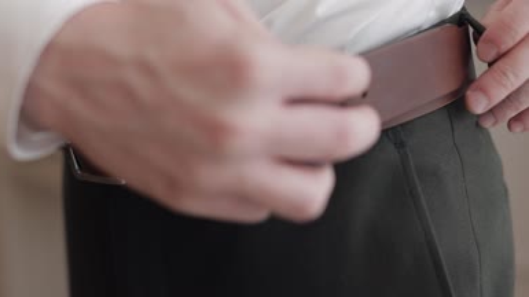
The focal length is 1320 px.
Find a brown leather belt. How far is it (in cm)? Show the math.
Location: (395, 79)
Endpoints: (77, 178), (481, 33)
Size in the image = √((481 − 77)² + (178 − 33)²) = 429 px
True size ≈ 21.0 cm
Depth = focal length × true size ÷ size in the image = 1320 × 21.0 ÷ 429 = 64.6 cm
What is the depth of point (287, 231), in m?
0.66
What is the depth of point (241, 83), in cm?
51.4
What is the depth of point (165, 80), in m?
0.53
